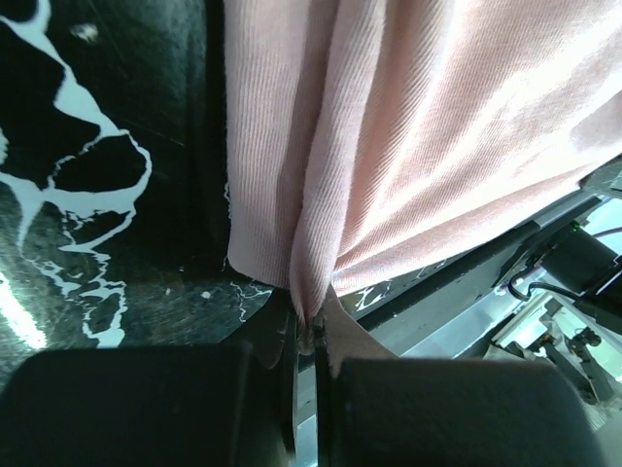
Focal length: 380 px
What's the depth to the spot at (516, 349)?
Estimated at 143.2 centimeters.
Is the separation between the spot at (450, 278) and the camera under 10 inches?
No
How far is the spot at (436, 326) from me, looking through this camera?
Estimated at 42.3 centimeters.
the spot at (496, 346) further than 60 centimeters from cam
Yes
